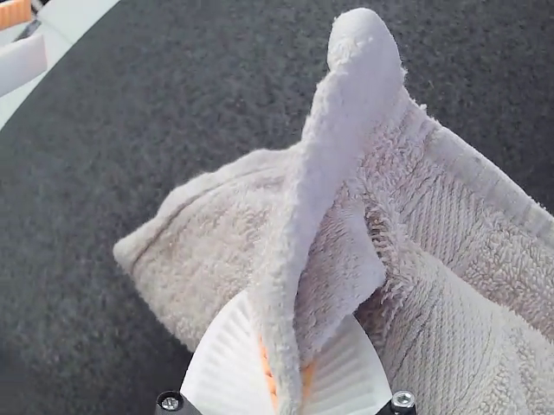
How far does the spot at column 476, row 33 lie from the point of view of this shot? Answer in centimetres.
~22.0cm
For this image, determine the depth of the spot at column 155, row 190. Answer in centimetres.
~24.4cm
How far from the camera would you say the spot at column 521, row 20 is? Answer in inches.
~8.4in
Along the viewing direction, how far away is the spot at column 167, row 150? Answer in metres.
~0.252m
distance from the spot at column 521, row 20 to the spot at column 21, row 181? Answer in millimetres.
~347mm
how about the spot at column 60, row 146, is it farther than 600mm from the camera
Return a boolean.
False
